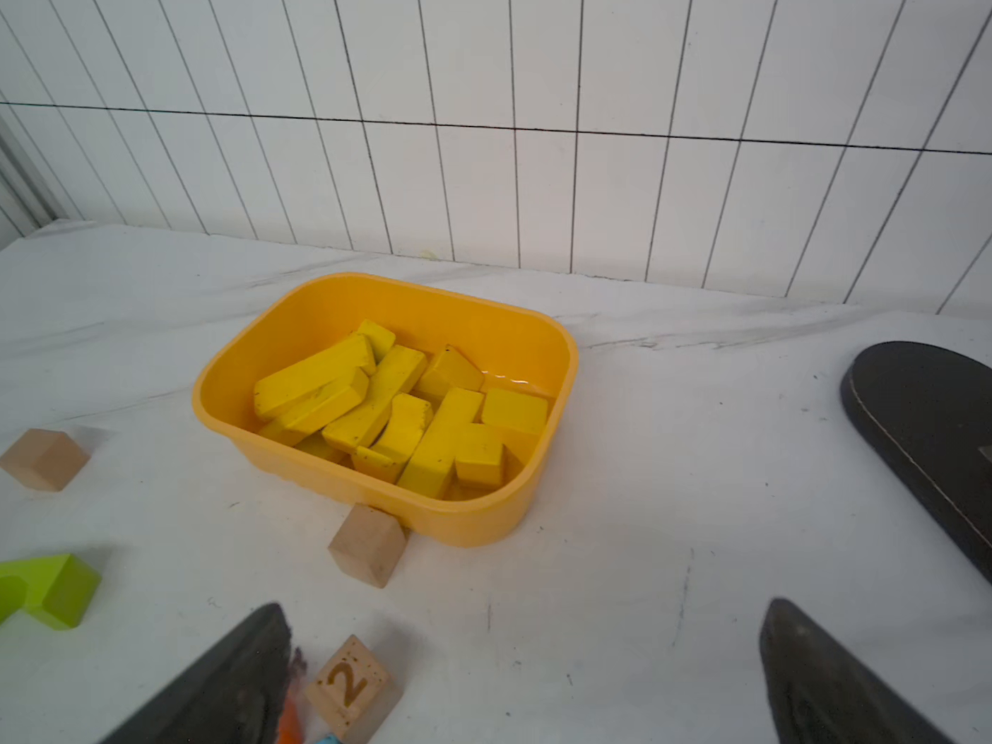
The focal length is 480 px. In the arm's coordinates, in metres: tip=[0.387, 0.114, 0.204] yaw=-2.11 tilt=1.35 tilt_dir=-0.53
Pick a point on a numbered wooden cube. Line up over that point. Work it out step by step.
Numbered wooden cube: pixel (352, 693)
Going straight down, the gripper lands: below the image
Gap right in the image ≈ -0.082 m
Gap up in the image ≈ 0.037 m
Image right, in the arm's axes = (cos(yaw), sin(yaw)) = (cos(-2.11), sin(-2.11)) = (-0.513, -0.858)
Image up, in the arm's axes = (-sin(yaw), cos(yaw)) = (0.858, -0.513)
Move = gap right × image right + gap up × image up = -0.082 × (-0.513, -0.858) + 0.037 × (0.858, -0.513) = (0.074, 0.051) m
Target = tip + move = (0.387, 0.114) + (0.074, 0.051) = (0.461, 0.165) m
Length of the move = √(0.074² + 0.051²) = 0.090 m
Lined up already (within 0.02 m)? 0.090 ≥ 0.02, so no
